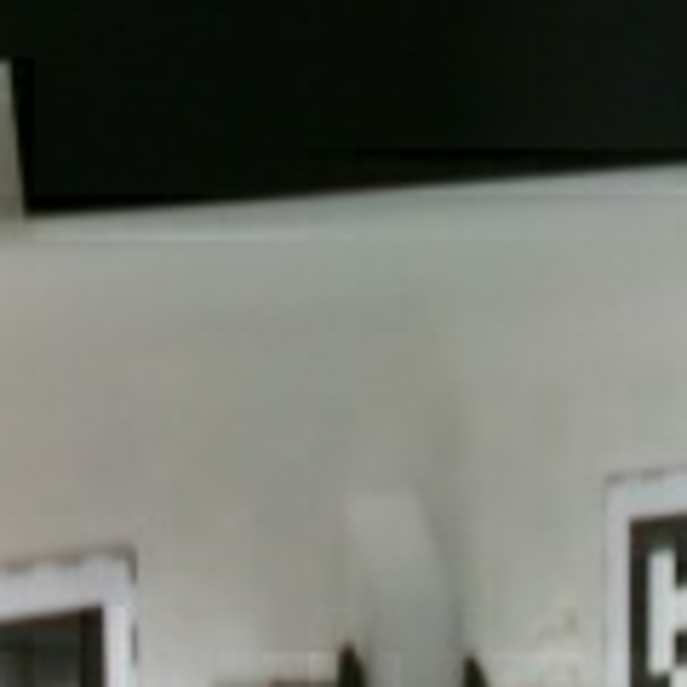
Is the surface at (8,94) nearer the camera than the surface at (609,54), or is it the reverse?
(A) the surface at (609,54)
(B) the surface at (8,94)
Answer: (B)
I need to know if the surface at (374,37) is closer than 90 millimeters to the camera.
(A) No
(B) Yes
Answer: (A)
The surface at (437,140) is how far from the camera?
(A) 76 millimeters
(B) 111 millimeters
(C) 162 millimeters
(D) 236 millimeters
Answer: (C)
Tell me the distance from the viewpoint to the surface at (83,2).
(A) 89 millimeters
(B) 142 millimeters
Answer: (B)
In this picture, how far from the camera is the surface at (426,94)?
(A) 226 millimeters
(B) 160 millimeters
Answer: (B)
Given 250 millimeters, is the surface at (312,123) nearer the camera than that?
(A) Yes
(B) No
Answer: (A)
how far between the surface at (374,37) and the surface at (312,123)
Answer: 14 millimeters
